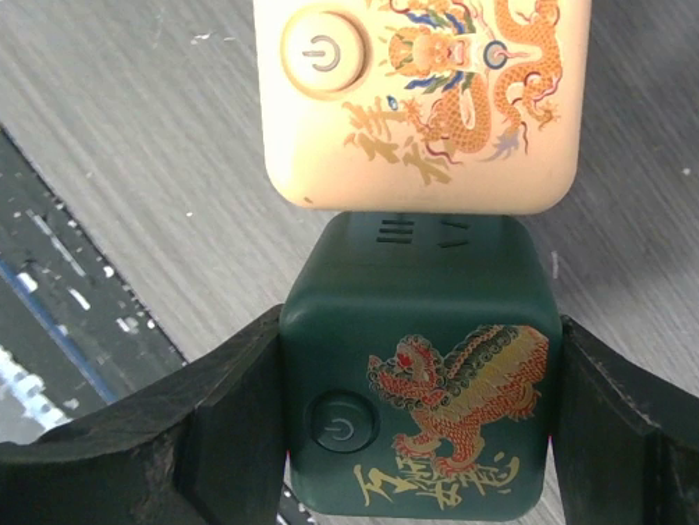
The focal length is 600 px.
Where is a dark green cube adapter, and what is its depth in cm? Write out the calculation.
Position in the image: (418, 329)
Edges: (283, 363), (556, 370)
Apparent span = √((556 − 283)² + (370 − 363)²) = 273 px
Real span ≈ 5.3 cm
Distance from the camera = focal length × real span / apparent span = 600 × 5.3 / 273 = 11.6 cm
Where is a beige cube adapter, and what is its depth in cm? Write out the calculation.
Position in the image: (422, 4)
Edges: (258, 62), (585, 62)
Apparent span = 585 − 258 = 327 px
Real span ≈ 5.3 cm
Distance from the camera = focal length × real span / apparent span = 600 × 5.3 / 327 = 9.7 cm
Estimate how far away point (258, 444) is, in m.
0.115
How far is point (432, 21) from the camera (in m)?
0.094
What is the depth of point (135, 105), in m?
0.239
